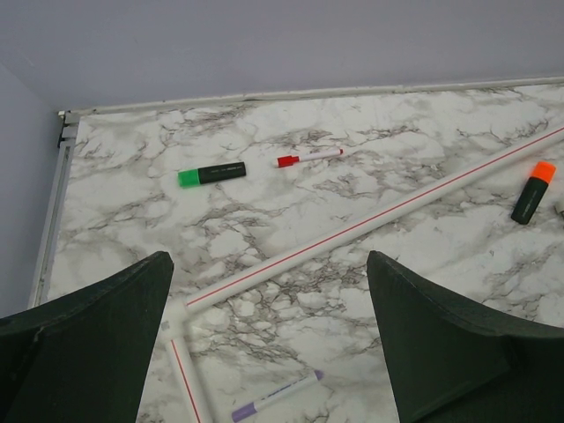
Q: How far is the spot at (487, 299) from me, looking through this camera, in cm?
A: roughly 46.6 centimetres
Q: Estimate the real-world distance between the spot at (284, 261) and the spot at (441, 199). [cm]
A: roughly 25.6 centimetres
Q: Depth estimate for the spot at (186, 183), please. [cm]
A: roughly 53.5 centimetres
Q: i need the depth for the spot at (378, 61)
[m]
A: roughly 0.551 metres
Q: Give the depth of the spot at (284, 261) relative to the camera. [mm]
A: roughly 491 millimetres
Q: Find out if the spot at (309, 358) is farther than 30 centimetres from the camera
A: yes
